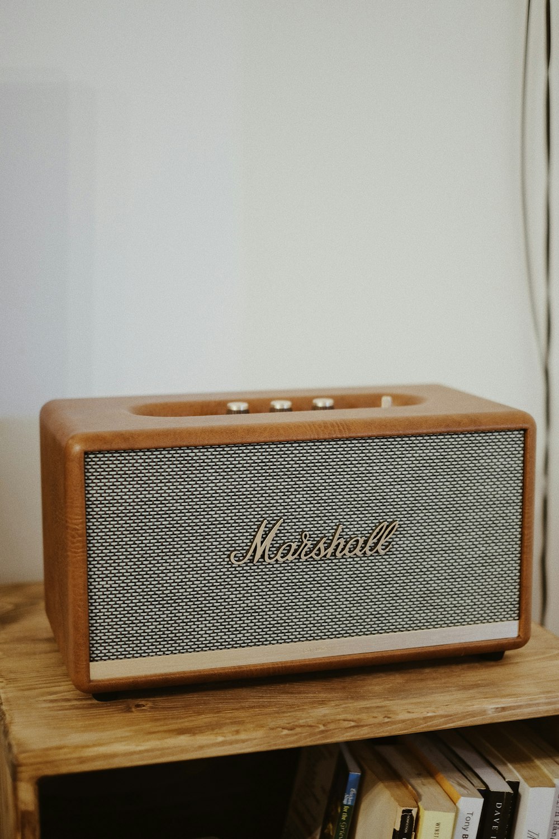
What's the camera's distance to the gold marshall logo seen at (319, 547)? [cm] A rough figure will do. 91 cm.
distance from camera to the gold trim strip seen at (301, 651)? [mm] 921 mm.
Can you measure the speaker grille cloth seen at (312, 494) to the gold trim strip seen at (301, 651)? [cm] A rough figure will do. 11 cm.
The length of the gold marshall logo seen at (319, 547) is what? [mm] 112 mm.
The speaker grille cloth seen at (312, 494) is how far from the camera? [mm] 901 mm.
